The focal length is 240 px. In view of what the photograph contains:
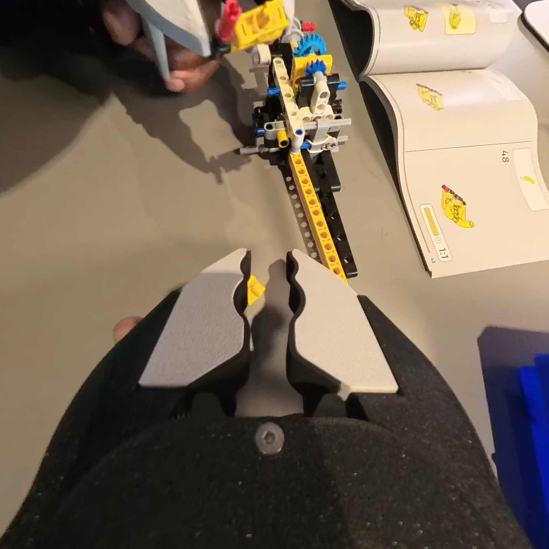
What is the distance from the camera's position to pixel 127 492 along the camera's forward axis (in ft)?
0.141

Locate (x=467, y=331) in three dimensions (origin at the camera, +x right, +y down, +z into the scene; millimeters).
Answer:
(130, 38, 169)

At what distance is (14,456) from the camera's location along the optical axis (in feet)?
0.419

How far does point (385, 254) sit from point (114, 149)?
0.219 meters

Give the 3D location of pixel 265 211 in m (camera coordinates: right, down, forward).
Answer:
(-0.007, -0.047, 0.180)

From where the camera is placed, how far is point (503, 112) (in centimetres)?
19.9

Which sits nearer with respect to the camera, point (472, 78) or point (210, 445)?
point (210, 445)

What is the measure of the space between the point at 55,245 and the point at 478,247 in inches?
11.78

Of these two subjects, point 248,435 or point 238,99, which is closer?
point 248,435

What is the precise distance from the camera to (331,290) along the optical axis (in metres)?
0.098

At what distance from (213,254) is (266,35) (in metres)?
0.115

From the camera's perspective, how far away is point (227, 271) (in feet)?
0.348

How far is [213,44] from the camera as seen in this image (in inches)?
3.65

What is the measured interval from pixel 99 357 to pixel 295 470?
5.72 inches

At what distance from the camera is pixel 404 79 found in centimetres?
20.6

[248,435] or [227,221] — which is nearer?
[248,435]

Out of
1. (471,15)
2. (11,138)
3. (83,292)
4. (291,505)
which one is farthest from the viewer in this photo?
(471,15)

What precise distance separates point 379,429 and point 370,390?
0.012 m

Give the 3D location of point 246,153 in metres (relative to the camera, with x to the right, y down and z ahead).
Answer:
(-0.022, -0.095, 0.188)

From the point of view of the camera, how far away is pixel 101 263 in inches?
6.23

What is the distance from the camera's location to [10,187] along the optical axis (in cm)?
16.6

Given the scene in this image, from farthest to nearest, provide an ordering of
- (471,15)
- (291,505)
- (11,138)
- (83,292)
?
(471,15), (11,138), (83,292), (291,505)
